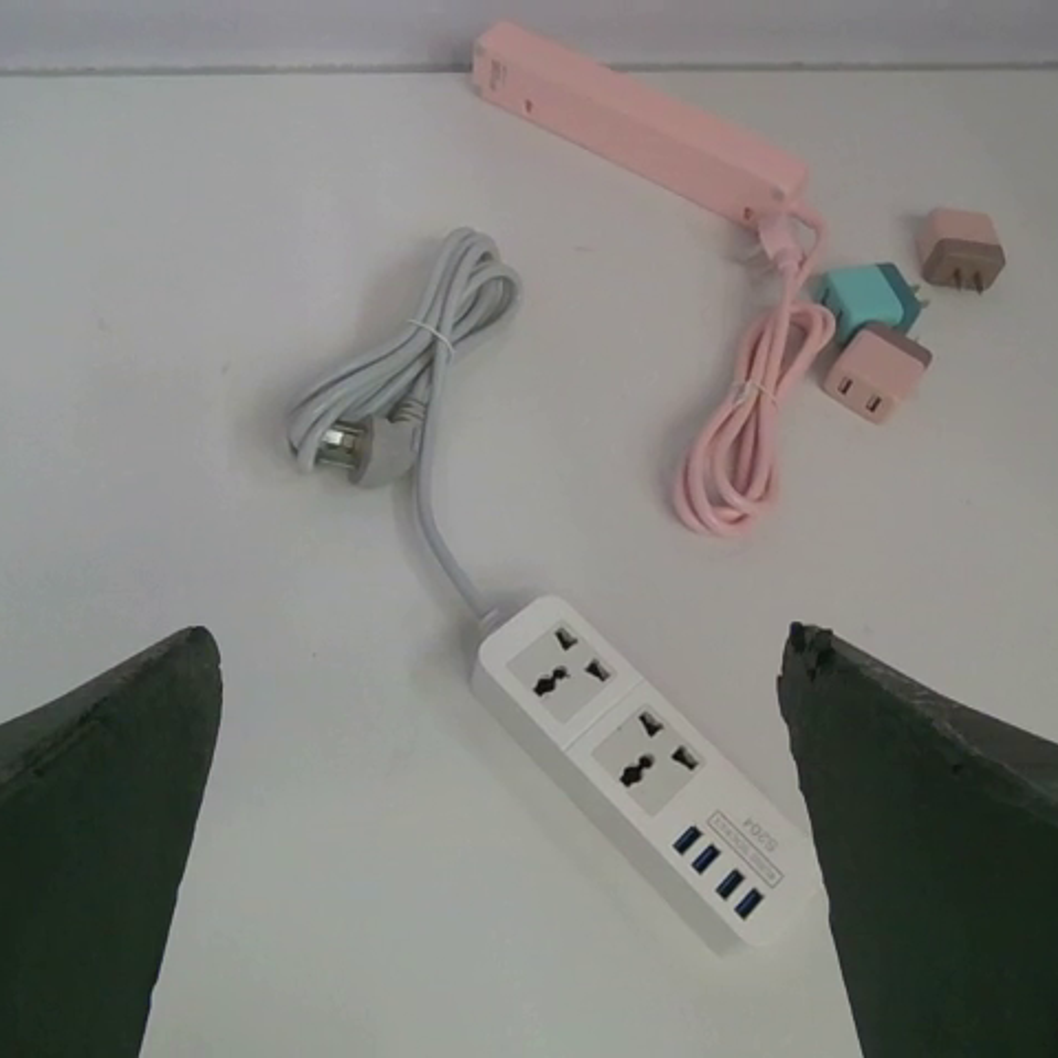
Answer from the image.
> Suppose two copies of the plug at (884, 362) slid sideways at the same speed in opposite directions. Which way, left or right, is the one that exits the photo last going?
Left.
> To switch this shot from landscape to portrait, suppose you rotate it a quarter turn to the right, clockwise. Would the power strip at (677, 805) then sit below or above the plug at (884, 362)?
Above.
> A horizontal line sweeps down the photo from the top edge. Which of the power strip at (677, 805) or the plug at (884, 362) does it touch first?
The plug.
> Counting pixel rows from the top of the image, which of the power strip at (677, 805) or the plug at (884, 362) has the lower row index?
The plug.
